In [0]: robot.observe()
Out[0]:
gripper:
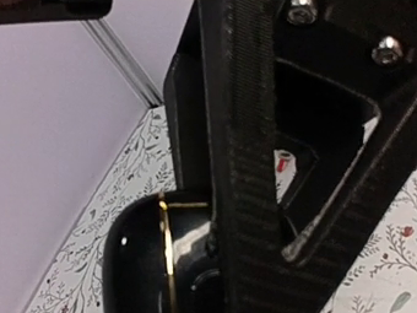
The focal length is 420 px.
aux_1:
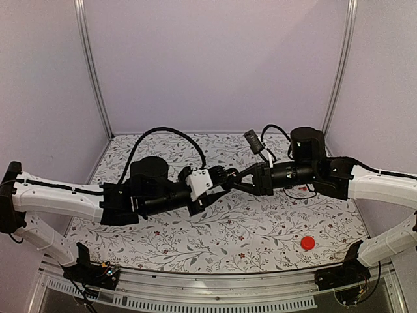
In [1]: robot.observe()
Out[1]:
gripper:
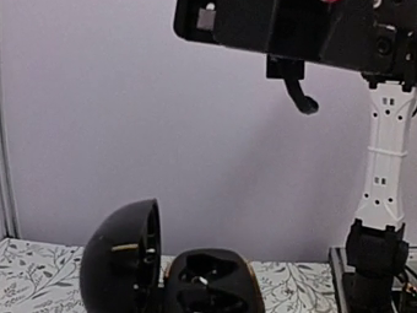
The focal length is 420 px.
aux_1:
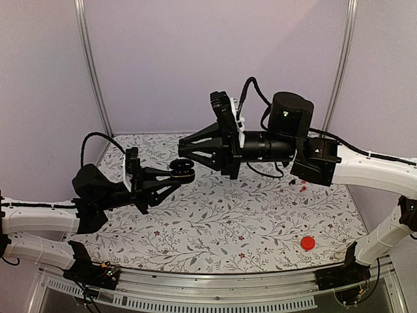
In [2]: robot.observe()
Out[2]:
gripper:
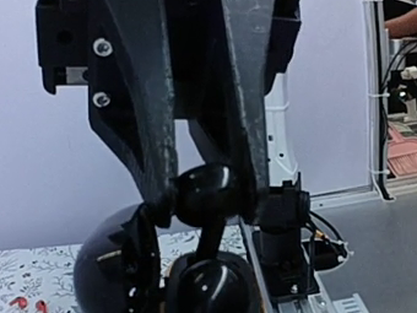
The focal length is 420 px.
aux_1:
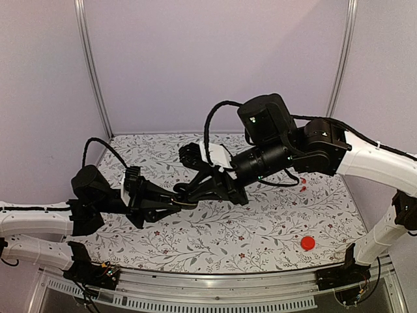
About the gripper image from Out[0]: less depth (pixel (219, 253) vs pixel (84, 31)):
pixel (219, 253)
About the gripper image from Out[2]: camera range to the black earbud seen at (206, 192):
98 millimeters
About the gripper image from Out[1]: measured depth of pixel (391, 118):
494 millimeters
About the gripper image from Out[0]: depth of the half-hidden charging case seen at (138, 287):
78 millimeters
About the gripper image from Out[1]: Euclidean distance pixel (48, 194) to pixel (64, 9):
407 millimeters
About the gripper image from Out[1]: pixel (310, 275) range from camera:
705 millimeters
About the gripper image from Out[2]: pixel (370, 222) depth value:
701 millimeters
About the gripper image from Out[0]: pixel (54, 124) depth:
730 millimeters
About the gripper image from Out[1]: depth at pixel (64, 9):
794 millimeters
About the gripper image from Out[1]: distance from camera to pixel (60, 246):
841 millimeters
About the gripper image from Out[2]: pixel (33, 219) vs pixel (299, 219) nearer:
pixel (299, 219)
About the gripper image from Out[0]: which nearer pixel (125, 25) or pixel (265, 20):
pixel (265, 20)
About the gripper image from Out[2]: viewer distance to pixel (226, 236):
733 millimeters
